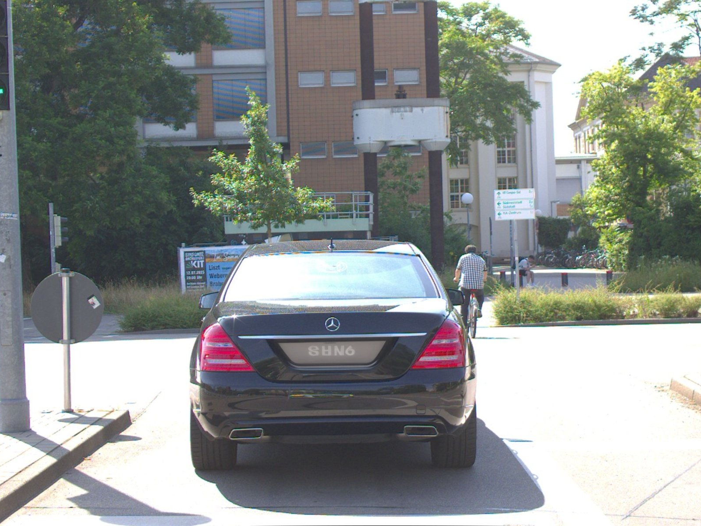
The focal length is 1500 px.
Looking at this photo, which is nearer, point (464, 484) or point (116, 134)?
point (464, 484)

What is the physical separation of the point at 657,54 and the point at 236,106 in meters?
22.0

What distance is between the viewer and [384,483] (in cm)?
935

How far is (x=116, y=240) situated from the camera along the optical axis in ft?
192

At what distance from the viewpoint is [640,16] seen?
68.8m

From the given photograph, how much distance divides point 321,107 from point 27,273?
84.8ft

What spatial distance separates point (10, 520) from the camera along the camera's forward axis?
26.6ft

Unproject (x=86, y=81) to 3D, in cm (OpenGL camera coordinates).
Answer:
(-905, 616, -5145)

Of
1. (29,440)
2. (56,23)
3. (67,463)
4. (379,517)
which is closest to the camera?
(379,517)

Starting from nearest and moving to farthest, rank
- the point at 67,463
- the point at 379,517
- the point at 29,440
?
the point at 379,517 → the point at 67,463 → the point at 29,440

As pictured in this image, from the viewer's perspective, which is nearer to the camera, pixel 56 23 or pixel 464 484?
pixel 464 484

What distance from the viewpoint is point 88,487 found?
9378 millimetres

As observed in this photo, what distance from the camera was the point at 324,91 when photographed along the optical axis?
76658 millimetres

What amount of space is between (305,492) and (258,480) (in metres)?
0.55

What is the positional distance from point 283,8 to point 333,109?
224 inches

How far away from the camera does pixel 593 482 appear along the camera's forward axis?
30.8ft

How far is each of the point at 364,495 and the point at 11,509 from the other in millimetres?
2119

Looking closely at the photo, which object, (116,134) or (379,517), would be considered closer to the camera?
(379,517)

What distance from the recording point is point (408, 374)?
8.69m

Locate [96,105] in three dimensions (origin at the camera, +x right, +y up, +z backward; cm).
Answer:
(-861, 530, -5095)

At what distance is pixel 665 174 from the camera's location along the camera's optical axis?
76.3 m

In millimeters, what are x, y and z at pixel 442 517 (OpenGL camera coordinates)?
(511, -1401, -8335)

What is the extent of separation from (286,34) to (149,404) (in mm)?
63472
